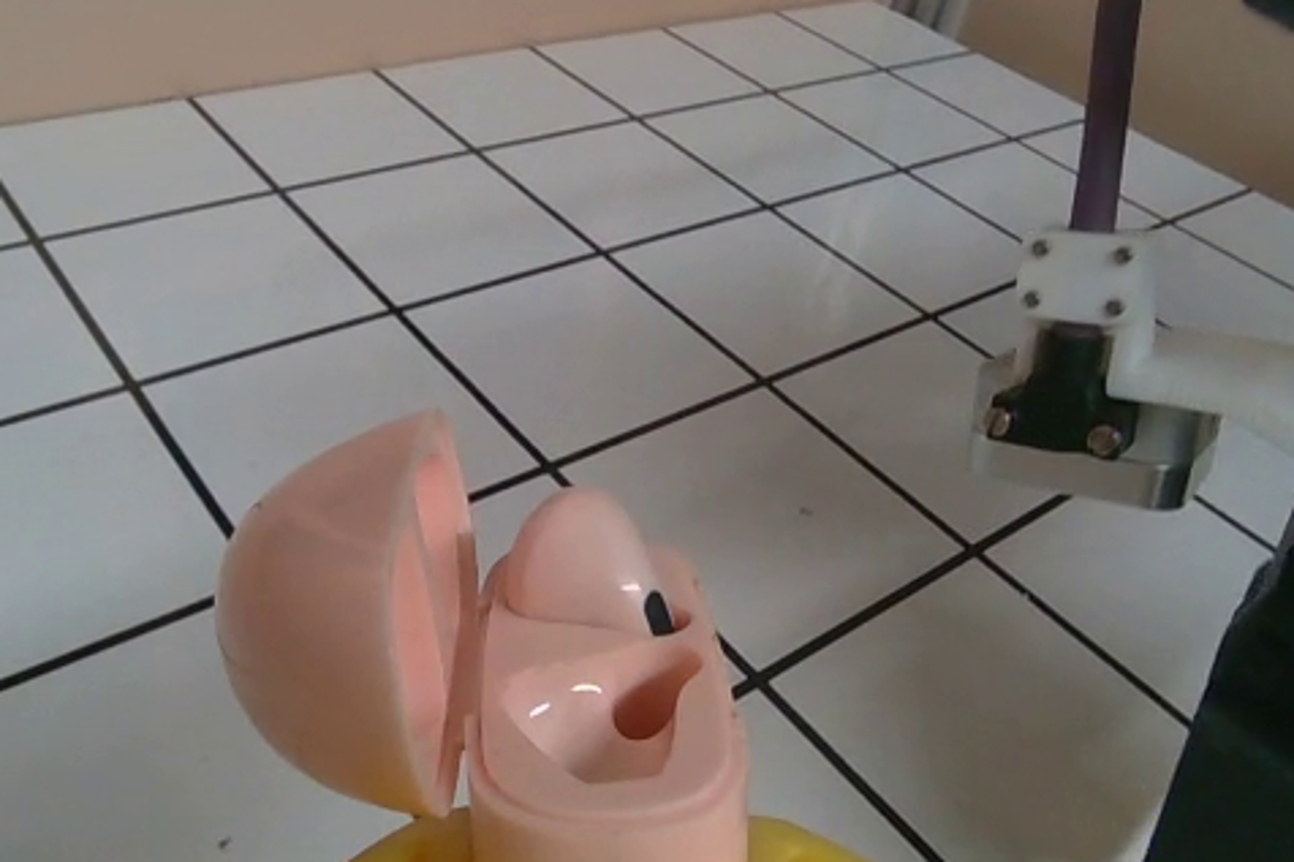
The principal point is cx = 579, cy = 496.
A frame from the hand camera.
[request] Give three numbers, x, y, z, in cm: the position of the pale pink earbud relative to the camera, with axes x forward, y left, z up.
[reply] [9.2, 0.0, -0.6]
